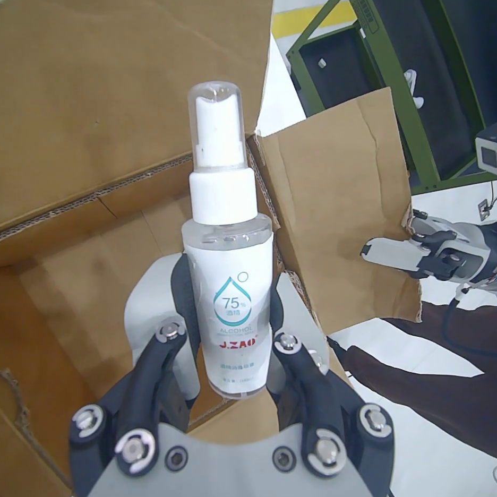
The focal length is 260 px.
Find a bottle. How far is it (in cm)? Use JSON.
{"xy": [227, 239], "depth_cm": 10.7}
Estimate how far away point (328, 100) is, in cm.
101.6
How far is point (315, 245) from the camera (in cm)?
28.4
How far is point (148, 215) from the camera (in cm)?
38.1
